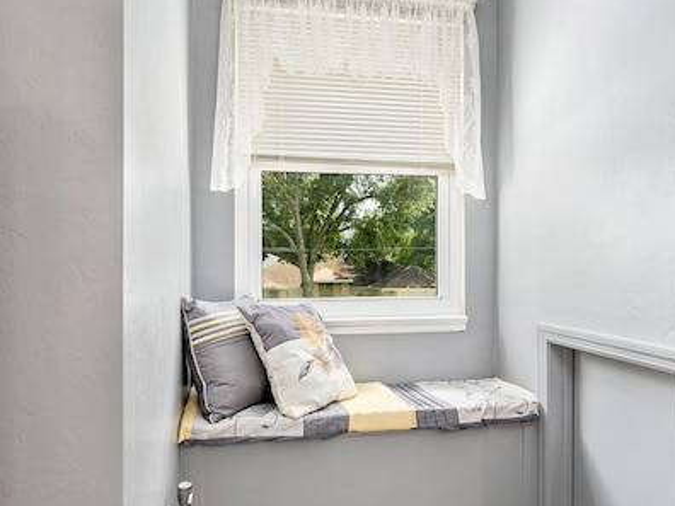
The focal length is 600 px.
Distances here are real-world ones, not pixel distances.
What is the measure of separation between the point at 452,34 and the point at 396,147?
22.3 inches

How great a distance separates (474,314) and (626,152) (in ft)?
3.82

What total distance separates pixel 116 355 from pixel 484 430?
1632mm

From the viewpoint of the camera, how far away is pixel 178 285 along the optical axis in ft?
7.05

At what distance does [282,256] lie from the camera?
2.77 m

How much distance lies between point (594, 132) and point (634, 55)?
0.94ft

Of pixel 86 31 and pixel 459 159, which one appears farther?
pixel 459 159

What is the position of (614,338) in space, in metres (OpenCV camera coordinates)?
(0.88, 0.27, 1.85)

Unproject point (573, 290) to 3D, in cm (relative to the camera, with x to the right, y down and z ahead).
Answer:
(85, 14, 212)

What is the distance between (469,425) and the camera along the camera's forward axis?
7.33ft

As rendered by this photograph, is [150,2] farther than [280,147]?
No

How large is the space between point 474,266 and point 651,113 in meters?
1.22

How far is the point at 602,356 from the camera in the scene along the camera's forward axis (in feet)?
6.77

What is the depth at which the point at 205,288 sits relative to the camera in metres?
2.64

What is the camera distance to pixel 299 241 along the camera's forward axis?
278cm

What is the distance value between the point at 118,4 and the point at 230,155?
1532 millimetres

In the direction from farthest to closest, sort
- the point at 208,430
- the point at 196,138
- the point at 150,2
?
the point at 196,138 → the point at 208,430 → the point at 150,2

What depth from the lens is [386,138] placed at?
2755 millimetres

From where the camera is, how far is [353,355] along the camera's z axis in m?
2.71

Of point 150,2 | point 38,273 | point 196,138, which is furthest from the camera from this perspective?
point 196,138

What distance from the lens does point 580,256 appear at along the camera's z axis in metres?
2.08

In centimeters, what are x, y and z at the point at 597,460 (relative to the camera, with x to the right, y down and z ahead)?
(95, 76, 211)

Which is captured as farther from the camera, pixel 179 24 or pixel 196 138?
pixel 196 138
